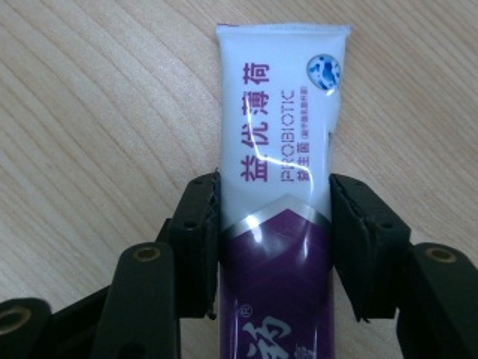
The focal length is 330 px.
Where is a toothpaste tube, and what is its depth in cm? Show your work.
Location: (281, 59)
Opposite edges: (221, 191), (327, 191)
Size in the image = 327 - 221 = 106 px
True size ~ 2.8 cm
Distance from the camera = focal length * true size / size in the image = 330 * 2.8 / 106 = 8.7 cm
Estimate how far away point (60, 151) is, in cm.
11.3
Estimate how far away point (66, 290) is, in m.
0.107
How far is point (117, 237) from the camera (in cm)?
10.9
